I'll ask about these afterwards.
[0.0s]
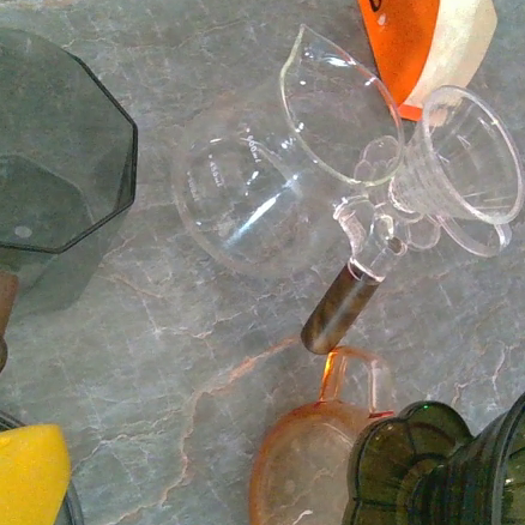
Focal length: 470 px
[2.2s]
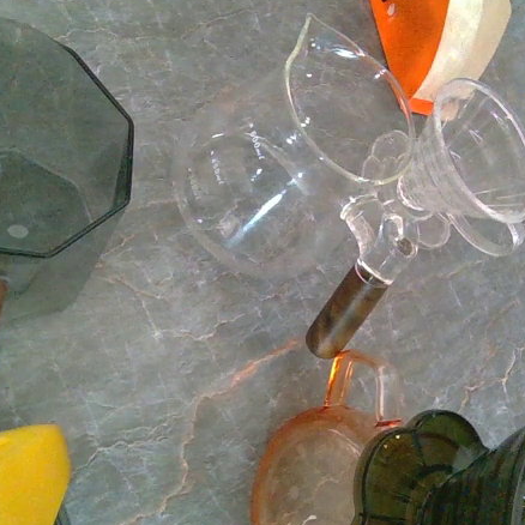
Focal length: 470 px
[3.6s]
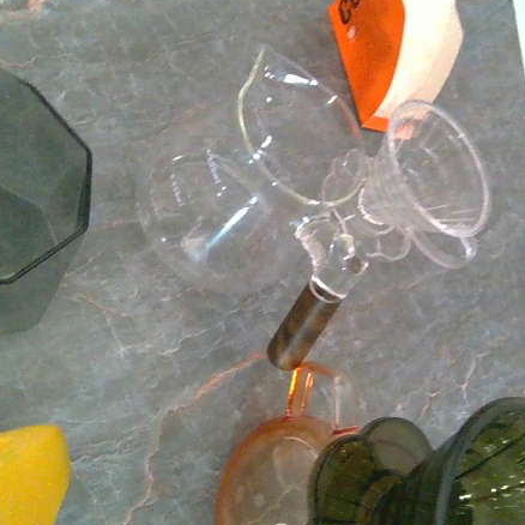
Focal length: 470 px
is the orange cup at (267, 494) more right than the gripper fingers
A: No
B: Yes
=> A
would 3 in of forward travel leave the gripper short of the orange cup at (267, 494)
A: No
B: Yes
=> B
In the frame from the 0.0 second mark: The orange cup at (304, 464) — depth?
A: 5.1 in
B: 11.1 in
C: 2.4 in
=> B
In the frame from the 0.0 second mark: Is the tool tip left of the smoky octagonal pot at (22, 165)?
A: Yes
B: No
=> B
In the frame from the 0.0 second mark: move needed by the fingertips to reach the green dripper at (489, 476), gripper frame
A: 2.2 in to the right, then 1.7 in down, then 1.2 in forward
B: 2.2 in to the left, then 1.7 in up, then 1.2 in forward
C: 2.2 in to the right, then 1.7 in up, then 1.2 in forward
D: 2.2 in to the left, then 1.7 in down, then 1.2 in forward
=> A
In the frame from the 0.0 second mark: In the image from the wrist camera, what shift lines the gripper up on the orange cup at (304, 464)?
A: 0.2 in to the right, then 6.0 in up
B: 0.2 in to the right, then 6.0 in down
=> B
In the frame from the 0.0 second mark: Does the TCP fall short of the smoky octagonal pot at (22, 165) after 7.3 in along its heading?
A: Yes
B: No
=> B
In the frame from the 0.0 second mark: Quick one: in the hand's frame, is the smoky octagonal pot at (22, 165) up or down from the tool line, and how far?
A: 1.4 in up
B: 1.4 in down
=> A
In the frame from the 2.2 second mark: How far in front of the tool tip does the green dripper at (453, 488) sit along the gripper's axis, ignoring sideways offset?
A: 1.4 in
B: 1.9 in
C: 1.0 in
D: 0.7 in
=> B
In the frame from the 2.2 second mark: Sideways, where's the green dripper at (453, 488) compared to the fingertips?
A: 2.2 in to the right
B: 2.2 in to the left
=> A
